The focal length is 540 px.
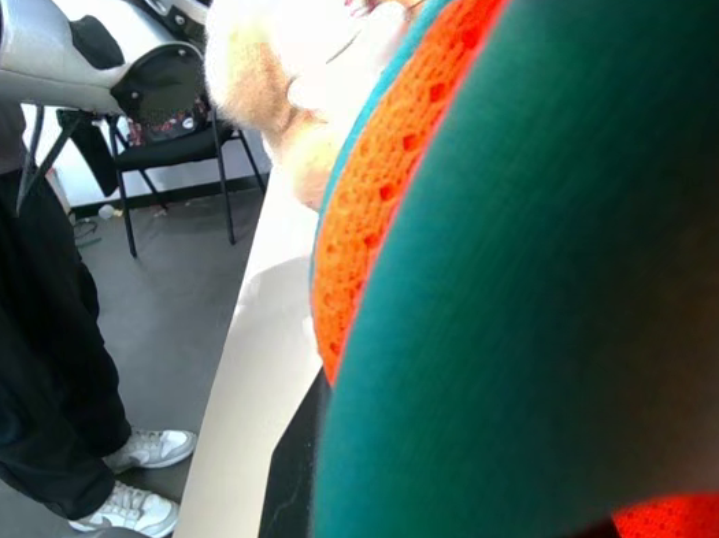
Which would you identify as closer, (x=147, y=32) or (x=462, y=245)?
(x=462, y=245)

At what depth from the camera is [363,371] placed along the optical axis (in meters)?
0.05

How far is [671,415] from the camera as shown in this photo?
0.212ft

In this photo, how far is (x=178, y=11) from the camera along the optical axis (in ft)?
1.05

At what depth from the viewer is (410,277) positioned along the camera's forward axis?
51 mm

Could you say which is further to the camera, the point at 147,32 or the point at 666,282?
the point at 147,32

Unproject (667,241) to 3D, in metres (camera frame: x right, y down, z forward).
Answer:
(0.032, -0.003, 0.055)

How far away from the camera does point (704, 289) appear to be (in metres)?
0.06

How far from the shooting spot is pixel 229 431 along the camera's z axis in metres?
0.38

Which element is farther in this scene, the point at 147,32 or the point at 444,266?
the point at 147,32

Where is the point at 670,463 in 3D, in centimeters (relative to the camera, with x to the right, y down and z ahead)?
(4.0, 2.5, 6.7)

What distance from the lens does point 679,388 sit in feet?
0.21

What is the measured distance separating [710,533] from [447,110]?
0.289 feet

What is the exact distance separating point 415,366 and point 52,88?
0.33 meters

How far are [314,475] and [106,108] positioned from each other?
330 millimetres

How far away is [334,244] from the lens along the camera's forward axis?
59mm

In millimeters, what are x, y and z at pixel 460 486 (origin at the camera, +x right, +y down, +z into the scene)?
(10, 21, 51)

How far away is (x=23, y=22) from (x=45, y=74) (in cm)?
2.6

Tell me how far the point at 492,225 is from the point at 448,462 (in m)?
0.02

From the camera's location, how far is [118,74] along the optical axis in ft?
1.05
